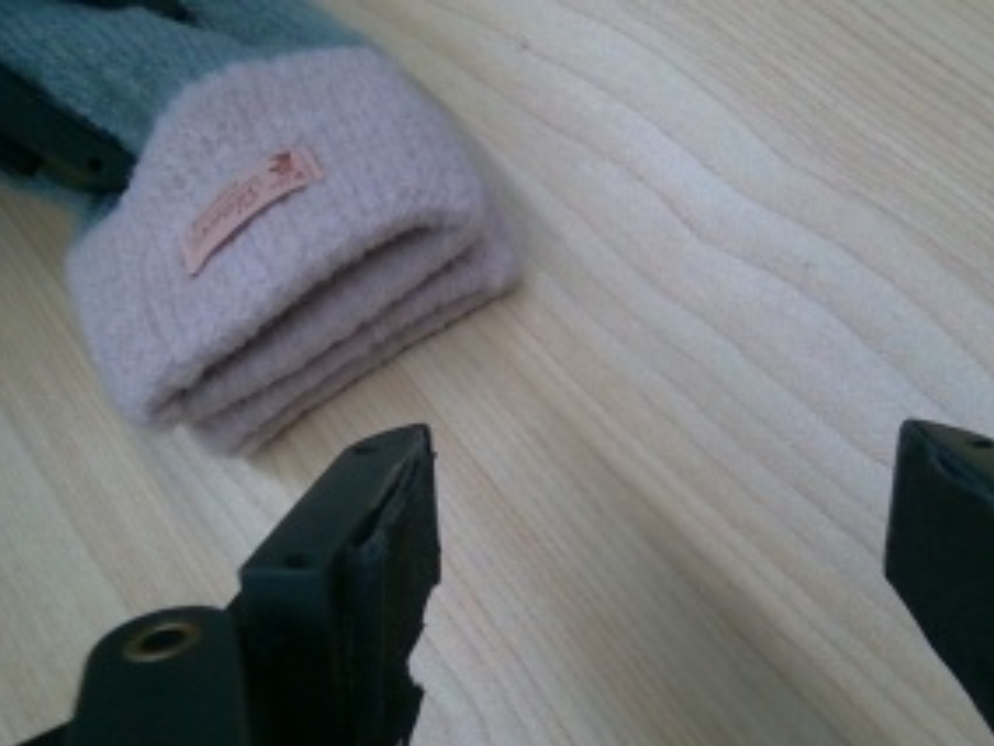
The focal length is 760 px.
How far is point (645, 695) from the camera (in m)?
0.144
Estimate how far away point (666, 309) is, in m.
0.166
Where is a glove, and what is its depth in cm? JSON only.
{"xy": [295, 246], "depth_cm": 14.0}
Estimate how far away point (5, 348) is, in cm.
18.0
